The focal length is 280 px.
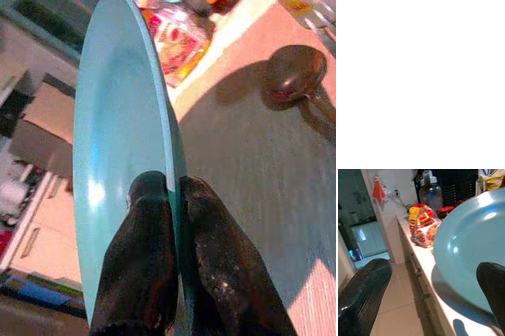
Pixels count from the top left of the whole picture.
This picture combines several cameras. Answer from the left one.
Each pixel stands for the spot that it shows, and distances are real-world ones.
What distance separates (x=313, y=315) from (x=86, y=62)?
0.210 m

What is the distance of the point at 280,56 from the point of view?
0.232 metres

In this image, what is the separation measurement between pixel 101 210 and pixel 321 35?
20.9cm

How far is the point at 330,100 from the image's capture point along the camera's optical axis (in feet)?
0.623

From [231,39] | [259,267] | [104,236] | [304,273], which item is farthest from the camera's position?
[231,39]

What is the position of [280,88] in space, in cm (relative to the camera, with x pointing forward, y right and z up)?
(21.7, 8.3, 6.0)

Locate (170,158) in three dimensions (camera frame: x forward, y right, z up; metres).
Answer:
(0.084, 0.001, 0.003)

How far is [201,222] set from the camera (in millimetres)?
71

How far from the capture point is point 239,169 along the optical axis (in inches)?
9.09

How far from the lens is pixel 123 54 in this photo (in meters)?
0.173

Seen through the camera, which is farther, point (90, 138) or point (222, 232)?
point (90, 138)

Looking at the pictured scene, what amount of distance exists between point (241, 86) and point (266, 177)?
4.95 inches

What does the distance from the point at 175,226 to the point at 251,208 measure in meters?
0.137

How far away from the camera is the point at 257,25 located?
33.3cm

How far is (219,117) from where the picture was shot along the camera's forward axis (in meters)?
0.298

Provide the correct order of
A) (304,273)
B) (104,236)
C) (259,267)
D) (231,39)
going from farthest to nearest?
(231,39) > (104,236) > (304,273) > (259,267)

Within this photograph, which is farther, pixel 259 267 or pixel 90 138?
pixel 90 138

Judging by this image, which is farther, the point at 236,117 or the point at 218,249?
the point at 236,117

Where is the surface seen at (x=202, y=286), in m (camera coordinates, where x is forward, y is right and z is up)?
(0.061, 0.007, -0.025)

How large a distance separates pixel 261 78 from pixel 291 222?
0.151m

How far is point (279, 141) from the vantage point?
0.210 meters

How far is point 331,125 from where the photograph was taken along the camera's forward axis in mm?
181

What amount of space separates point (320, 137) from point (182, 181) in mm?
135
